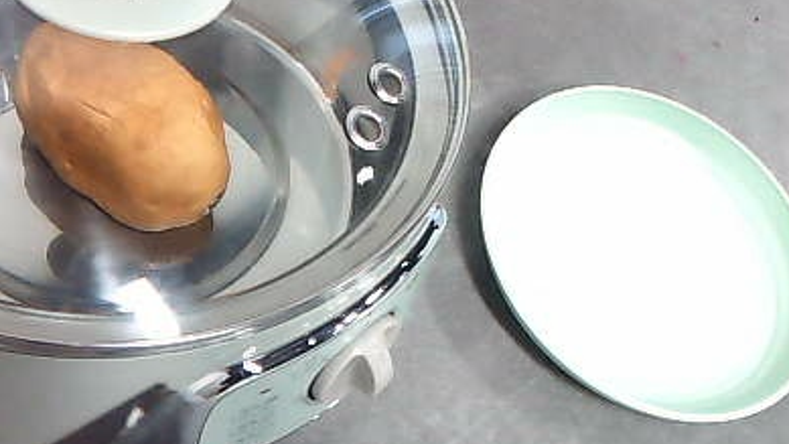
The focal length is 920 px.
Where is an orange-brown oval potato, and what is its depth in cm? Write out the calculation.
Location: (122, 126)
Edge pixels: (71, 188), (170, 55)
Span in pixels = √((170 - 71)² + (188 - 55)²) = 166 px
Real span ≈ 6.5 cm
Distance = focal length · real span / span in pixels = 920 · 6.5 / 166 = 36.0 cm
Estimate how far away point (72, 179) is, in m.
0.357
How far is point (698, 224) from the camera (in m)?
0.545
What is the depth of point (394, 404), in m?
0.419
